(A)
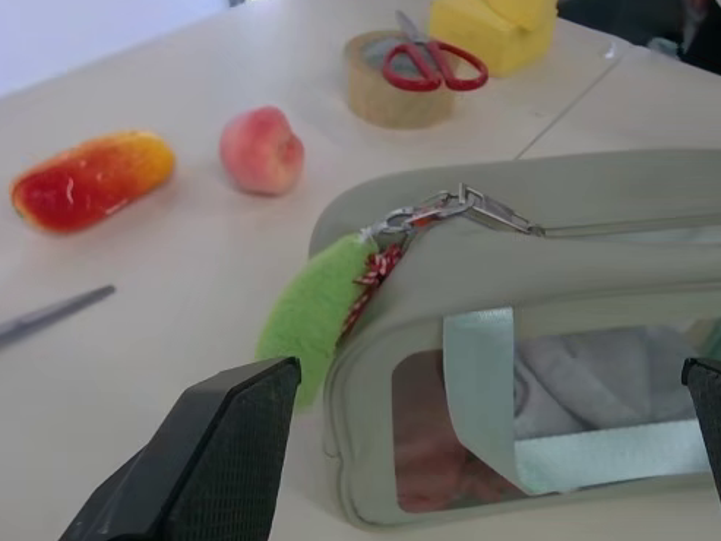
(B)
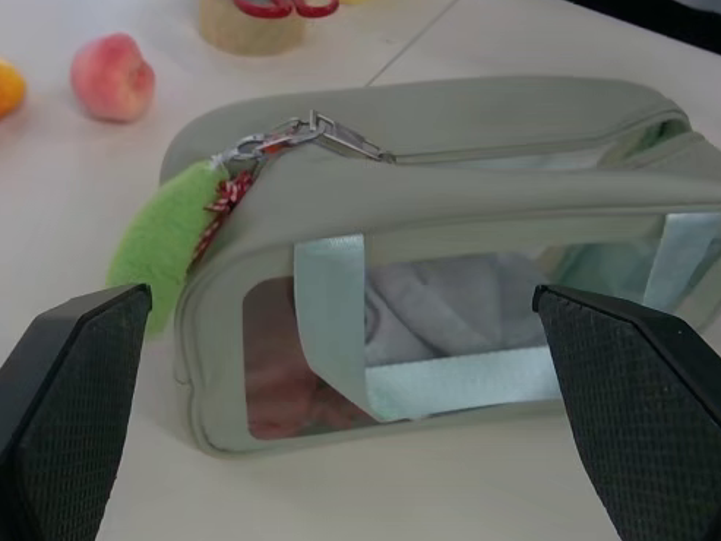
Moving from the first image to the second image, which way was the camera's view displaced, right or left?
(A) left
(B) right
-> B
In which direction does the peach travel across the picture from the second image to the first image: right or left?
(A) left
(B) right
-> B
